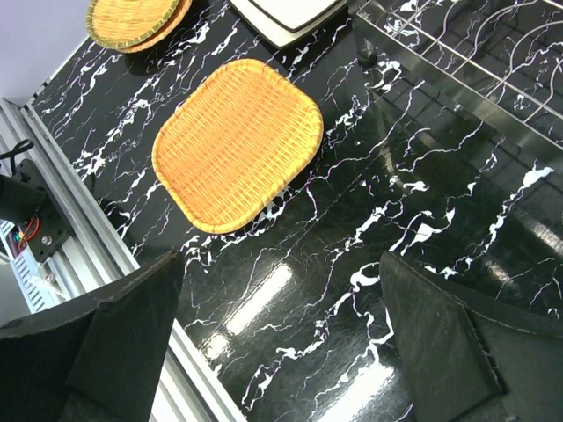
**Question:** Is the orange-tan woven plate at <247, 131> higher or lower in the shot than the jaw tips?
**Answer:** higher

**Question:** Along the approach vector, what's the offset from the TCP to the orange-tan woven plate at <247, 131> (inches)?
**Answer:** 10.8

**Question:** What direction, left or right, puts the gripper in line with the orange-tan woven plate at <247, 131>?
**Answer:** left

